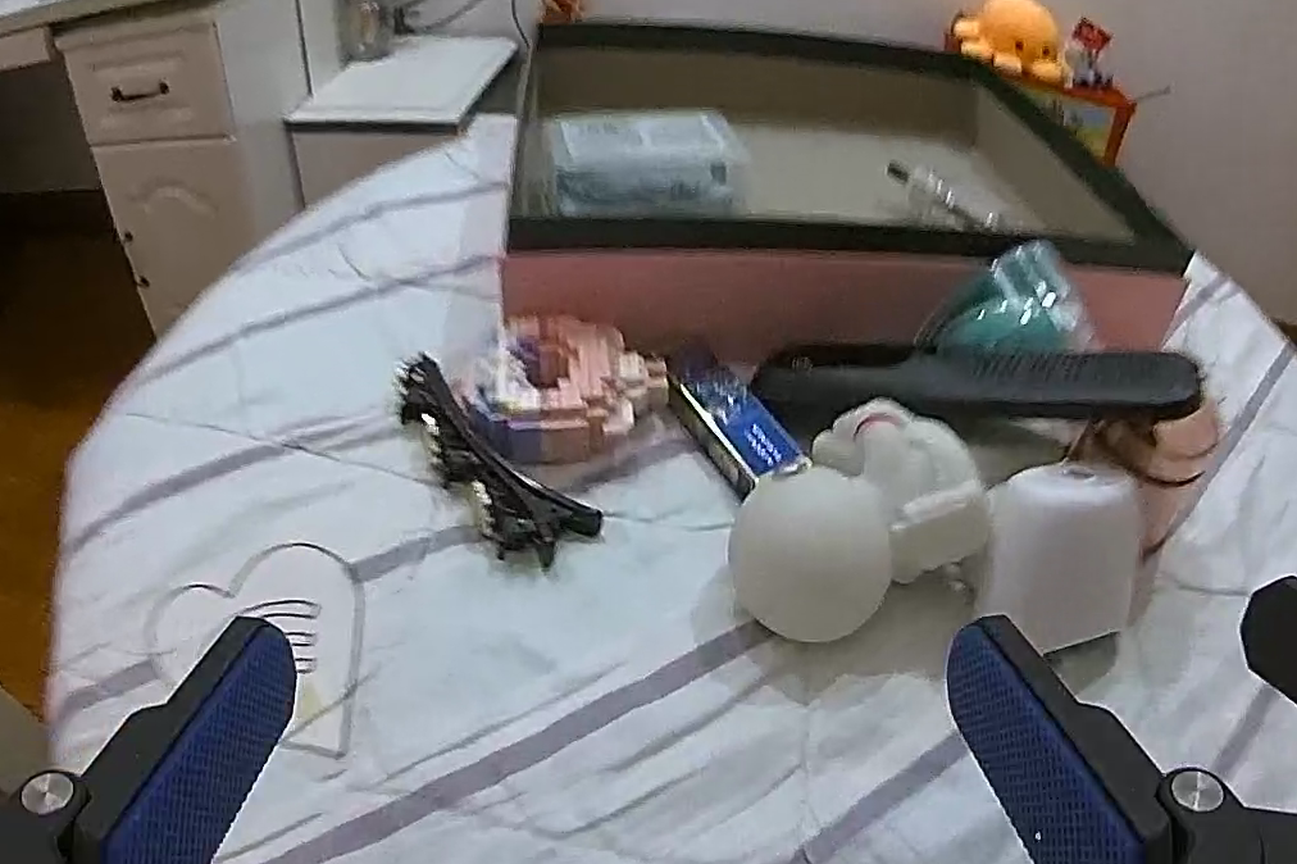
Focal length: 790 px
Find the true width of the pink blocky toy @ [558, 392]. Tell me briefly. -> It's about 64 mm across.
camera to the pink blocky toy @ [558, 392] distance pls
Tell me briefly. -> I'd estimate 239 mm.
